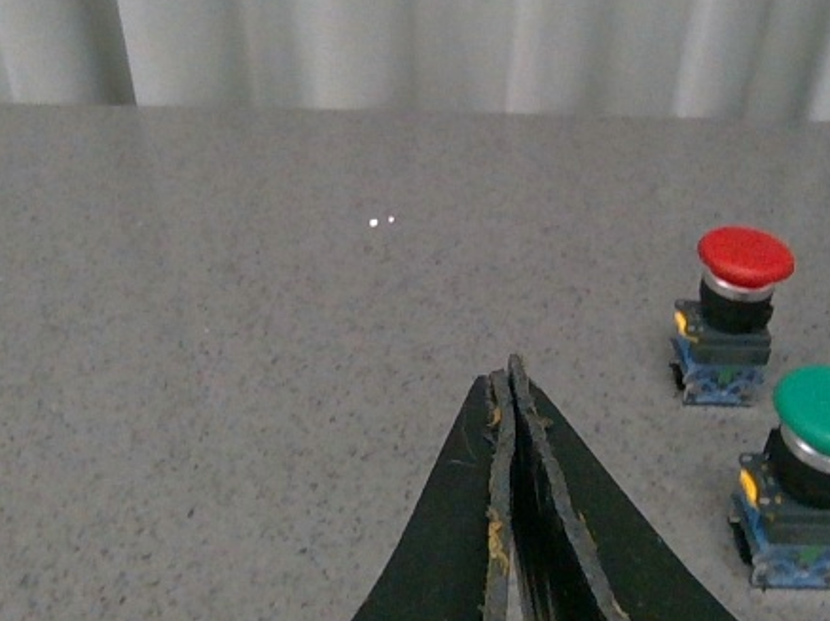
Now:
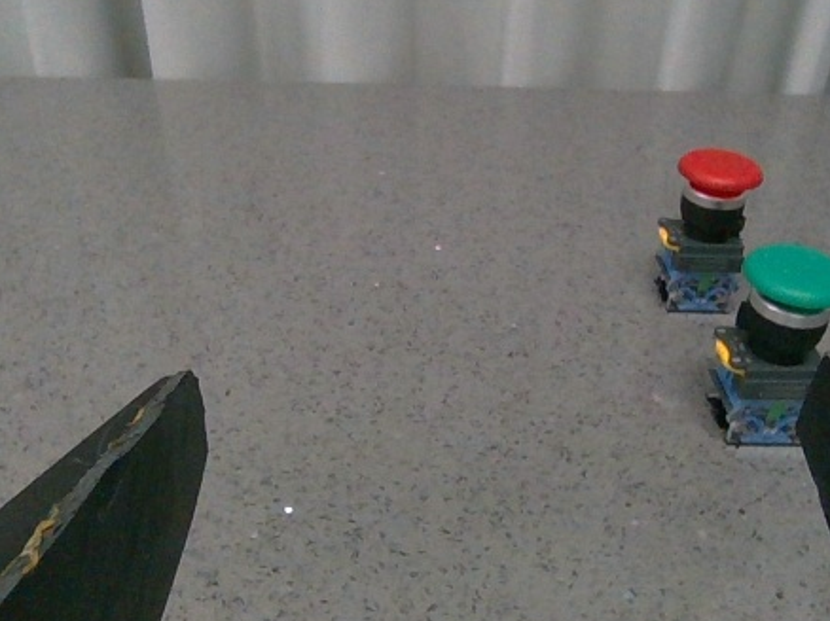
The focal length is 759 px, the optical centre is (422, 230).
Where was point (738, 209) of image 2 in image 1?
[765, 299]
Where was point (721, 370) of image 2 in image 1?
[746, 502]
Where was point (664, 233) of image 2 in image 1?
[681, 320]
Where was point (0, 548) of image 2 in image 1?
on the gripper
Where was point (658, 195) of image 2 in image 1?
[673, 251]
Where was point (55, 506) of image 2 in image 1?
on the gripper
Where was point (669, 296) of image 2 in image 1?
[686, 387]
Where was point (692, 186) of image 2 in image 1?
[715, 274]
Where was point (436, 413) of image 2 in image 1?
hidden
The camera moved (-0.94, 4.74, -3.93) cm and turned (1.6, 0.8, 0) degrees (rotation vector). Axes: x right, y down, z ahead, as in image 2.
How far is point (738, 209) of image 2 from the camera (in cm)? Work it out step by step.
Match in image 1: (765, 299)
Lens distortion: small
With the camera's turn undone = (765, 299) rotated by (-1.6, -0.8, 0) degrees = (753, 320)
Disparity in y = 320 - 209 = 111 px
Pixels from centre = 320 - 230 = 90 px
Depth = (focal length * move down - pixels from centre * move ahead) / disparity = (759 * 4.74 - 90 * (-3.93)) / 111 = (3597.66 - (-353.7)) / 111 = 3951.36 / 111 = 35.6 cm
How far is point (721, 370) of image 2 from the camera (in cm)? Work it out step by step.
Match in image 1: (746, 502)
Lens distortion: small
With the camera's turn undone = (746, 502) rotated by (-1.6, -0.8, 0) degrees = (737, 524)
Disparity in y = 524 - 370 = 154 px
Pixels from centre = 524 - 230 = 294 px
Depth = (focal length * move down - pixels from centre * move ahead) / disparity = (759 * 4.74 - 294 * (-3.93)) / 154 = (3597.66 - (-1155.42)) / 154 = 4753.08 / 154 = 30.9 cm
